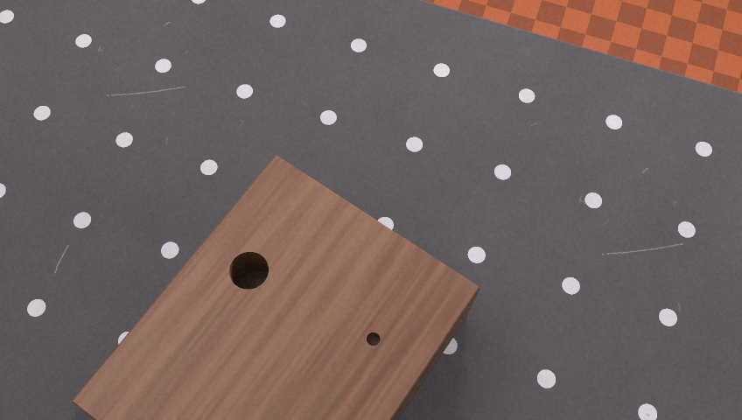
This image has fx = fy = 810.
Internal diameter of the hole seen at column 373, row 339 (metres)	0.004
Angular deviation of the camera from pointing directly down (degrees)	22
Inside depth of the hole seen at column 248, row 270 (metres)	0.020
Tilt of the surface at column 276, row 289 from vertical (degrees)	90
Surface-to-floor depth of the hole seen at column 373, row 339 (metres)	0.004
